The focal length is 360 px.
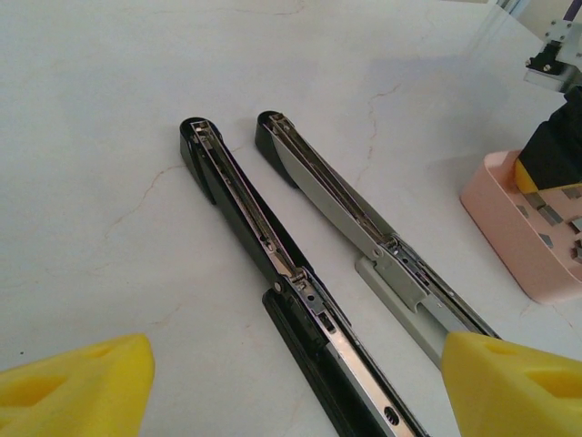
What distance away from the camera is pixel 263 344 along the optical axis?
20.9cm

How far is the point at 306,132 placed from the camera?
32.7 centimetres

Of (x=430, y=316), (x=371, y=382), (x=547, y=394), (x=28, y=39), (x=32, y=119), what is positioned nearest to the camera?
(x=547, y=394)

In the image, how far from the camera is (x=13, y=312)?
18.5 centimetres

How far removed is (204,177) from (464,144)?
0.283m

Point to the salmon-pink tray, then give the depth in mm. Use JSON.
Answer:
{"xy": [510, 228], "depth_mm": 279}

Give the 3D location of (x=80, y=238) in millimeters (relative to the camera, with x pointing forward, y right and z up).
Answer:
(217, -129, -12)

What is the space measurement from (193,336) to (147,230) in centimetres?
7.6

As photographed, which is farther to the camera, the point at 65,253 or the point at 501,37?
the point at 501,37

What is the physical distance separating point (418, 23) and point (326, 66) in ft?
0.790

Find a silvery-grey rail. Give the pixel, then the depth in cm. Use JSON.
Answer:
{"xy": [363, 228], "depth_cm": 24.3}

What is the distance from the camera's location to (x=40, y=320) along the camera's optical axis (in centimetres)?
18.6

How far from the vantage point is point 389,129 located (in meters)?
0.362

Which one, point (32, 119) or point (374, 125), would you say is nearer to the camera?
point (32, 119)

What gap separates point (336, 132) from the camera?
338 mm

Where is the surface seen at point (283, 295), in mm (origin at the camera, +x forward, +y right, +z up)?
(208, -5, -45)

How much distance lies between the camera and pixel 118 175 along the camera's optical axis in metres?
0.249

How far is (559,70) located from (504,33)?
0.385 m

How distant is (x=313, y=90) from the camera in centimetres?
36.7
